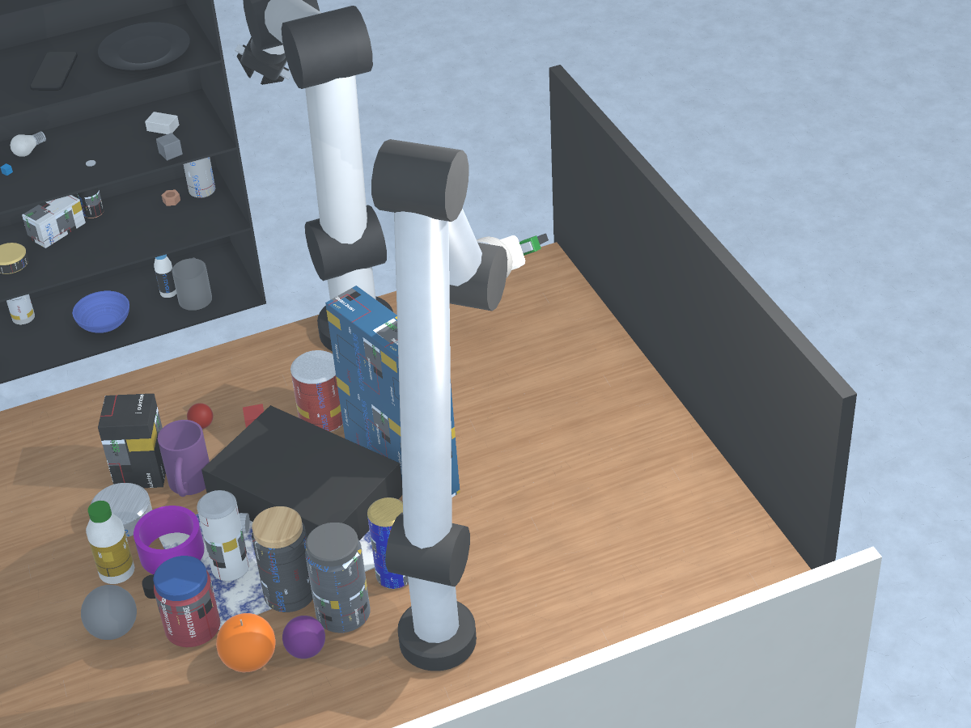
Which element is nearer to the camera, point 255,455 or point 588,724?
point 588,724

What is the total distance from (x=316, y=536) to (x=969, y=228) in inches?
106.21

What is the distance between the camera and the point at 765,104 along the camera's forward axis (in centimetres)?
488.4

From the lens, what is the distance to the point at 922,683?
3333 millimetres

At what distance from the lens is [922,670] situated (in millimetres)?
3355

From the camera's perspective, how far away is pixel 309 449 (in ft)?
8.08

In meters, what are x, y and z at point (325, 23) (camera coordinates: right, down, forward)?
(-0.219, -0.465, 2.326)

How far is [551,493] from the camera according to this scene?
246.6cm

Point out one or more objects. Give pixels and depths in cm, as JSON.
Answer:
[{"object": "jar", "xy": [337, 577], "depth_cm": 221.0}]

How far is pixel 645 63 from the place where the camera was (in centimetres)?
508.1

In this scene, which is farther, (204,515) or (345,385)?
(345,385)

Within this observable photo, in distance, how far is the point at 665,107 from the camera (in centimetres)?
490.0

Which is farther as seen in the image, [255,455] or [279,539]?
[255,455]

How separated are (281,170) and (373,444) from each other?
239.2 cm

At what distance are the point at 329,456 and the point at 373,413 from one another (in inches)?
3.50

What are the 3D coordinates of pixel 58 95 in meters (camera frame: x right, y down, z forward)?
(-0.944, -0.595, 3.764)

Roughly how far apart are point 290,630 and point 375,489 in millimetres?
262

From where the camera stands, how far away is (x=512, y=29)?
17.278 feet
